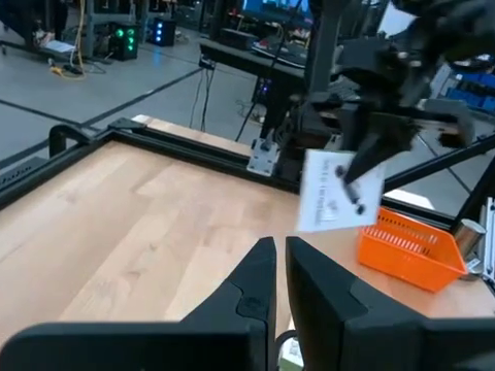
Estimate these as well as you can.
(1) find the forward offset of the orange bin at (428, 262) from the fingertips along the approach axis
[centimetres]
Solution: 31.1 cm.
(2) In order to align with the orange bin at (428, 262), should the arm translate left or right?
Solution: Right.
